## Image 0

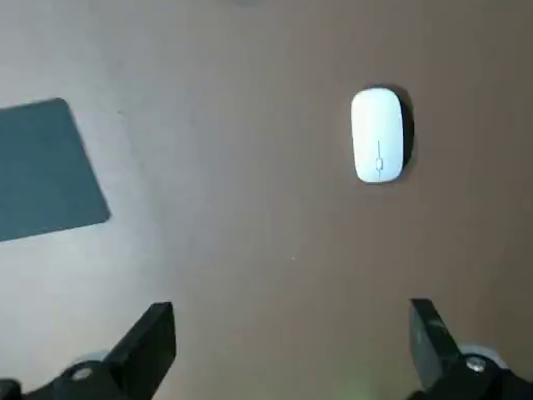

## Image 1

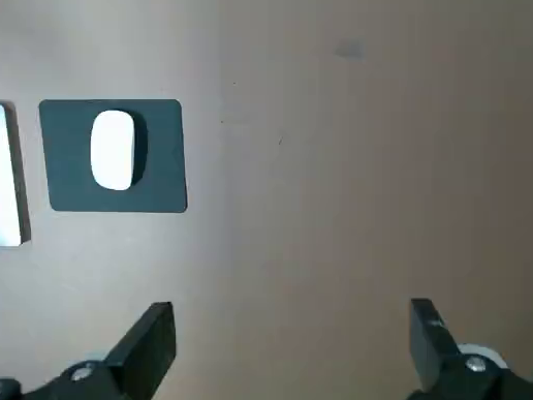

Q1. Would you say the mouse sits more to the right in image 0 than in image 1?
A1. yes

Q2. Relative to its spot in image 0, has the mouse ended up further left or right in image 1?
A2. left

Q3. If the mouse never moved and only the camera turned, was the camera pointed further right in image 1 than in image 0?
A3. yes

